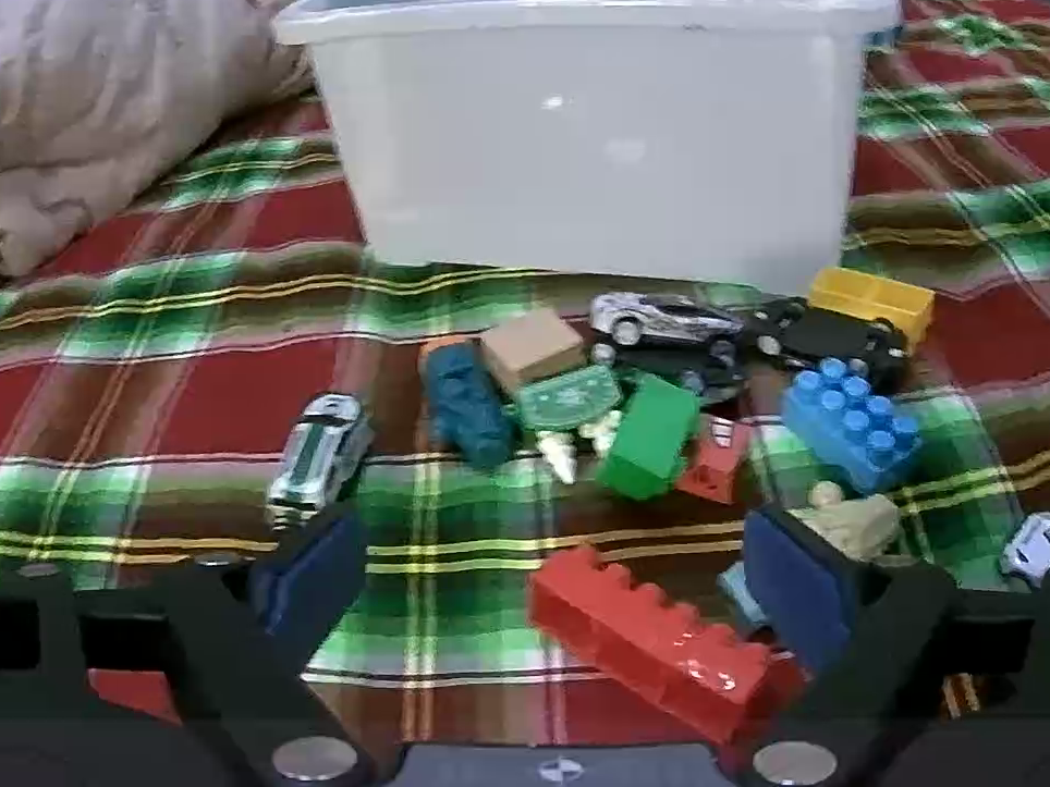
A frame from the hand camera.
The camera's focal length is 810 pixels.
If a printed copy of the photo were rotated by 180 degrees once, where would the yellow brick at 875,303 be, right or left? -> Left.
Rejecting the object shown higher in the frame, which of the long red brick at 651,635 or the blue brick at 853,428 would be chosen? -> The long red brick.
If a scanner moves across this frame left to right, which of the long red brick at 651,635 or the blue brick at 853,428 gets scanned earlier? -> The long red brick.
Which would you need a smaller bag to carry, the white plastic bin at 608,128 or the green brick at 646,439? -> The green brick.
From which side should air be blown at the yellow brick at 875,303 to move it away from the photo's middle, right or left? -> Left.
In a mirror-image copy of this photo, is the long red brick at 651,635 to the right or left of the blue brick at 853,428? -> Right.
